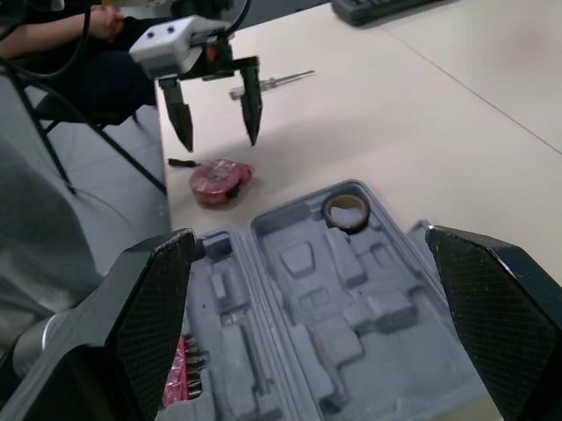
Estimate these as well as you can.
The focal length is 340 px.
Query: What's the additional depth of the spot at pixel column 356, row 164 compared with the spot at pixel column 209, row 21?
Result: by 82 mm
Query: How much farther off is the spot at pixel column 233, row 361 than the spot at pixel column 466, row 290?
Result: 166 mm, approximately.
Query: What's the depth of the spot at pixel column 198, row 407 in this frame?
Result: Estimated at 231 mm.
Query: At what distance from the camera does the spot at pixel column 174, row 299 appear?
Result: It's 83 mm away.
